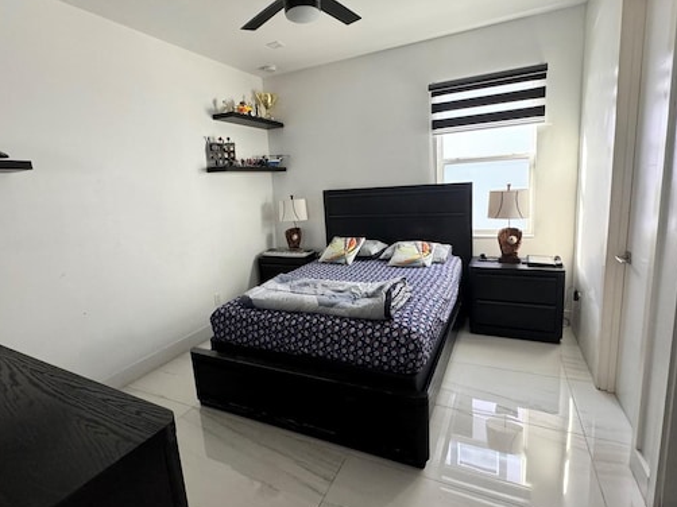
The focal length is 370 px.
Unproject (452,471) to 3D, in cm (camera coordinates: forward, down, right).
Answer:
(178, 104, 55)

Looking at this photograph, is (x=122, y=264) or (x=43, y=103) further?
(x=122, y=264)

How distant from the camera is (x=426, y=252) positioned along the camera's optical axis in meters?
3.20

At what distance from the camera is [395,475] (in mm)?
1781

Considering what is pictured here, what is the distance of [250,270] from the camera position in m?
4.00

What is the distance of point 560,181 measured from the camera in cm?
310

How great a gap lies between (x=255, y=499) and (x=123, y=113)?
8.56 ft

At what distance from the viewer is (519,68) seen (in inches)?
119

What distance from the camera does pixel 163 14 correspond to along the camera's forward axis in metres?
2.49

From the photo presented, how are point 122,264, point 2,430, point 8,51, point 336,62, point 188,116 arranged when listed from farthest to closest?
point 336,62 → point 188,116 → point 122,264 → point 8,51 → point 2,430

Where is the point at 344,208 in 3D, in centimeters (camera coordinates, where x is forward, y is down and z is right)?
(387, -48, 7)

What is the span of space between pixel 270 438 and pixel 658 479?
174cm

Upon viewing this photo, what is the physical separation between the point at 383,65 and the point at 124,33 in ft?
7.22

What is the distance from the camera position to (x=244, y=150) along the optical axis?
386 centimetres

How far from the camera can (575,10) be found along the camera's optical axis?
2.80m

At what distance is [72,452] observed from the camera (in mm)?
702

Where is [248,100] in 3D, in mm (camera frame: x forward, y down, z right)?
(3870, -1637, -953)

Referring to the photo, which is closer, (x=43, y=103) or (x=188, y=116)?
(x=43, y=103)

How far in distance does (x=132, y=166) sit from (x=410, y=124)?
245 cm

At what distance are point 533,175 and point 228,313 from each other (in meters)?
2.78

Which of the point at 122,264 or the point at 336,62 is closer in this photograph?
the point at 122,264

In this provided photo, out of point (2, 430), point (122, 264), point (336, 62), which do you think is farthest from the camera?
point (336, 62)

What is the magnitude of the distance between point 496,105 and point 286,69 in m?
2.16
